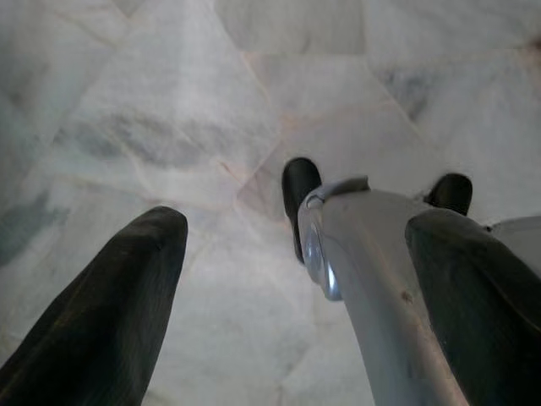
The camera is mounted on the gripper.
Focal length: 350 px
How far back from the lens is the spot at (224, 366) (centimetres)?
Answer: Somewhere near 64.2 centimetres.
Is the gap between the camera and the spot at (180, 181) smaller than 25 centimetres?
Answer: no
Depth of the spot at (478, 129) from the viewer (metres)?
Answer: The camera is 0.596 metres from the spot at (478, 129).
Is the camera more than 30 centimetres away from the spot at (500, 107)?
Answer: yes
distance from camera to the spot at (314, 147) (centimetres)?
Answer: It's 60.0 centimetres away.
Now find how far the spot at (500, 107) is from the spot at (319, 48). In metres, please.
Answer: Just about 0.335 metres.
